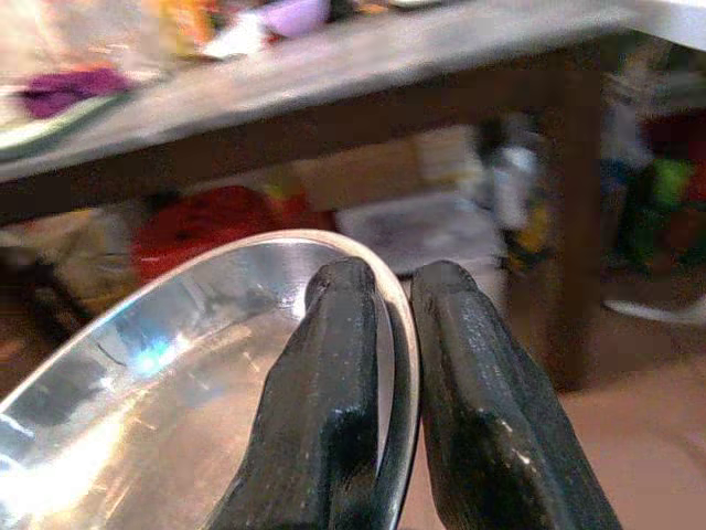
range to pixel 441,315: 76 millimeters.
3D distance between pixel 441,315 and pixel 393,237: 975 millimeters.
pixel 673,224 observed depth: 984 millimeters.
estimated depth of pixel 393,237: 1046 millimeters.
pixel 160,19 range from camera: 1041 millimeters.
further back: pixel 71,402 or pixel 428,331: Pixel 71,402.
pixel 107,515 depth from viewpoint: 151 millimeters.
